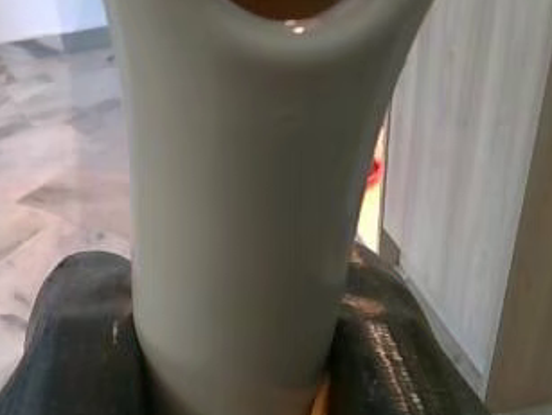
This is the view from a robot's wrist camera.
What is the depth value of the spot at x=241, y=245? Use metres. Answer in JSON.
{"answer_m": 0.062}

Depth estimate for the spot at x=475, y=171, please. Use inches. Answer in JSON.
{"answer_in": 41.1}

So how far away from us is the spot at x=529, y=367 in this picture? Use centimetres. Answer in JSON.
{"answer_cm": 107.5}

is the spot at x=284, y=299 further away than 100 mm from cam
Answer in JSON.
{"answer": false}

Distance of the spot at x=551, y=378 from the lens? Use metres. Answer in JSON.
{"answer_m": 1.099}

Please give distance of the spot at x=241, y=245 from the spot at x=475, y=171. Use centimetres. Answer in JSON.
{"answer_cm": 101.8}

